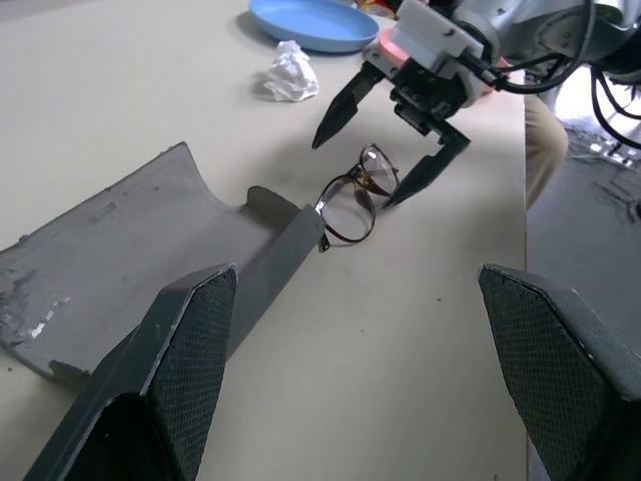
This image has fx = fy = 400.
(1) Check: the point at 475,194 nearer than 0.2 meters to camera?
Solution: No.
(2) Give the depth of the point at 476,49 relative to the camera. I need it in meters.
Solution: About 0.248 meters from the camera.
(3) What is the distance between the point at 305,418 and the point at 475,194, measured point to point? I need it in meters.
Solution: Roughly 0.252 meters.
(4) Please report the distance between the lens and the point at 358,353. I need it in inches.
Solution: That's 8.5 inches.
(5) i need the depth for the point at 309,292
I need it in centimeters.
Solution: Approximately 24.0 centimeters.
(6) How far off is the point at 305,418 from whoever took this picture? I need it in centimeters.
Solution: The camera is 18.5 centimeters from the point at 305,418.
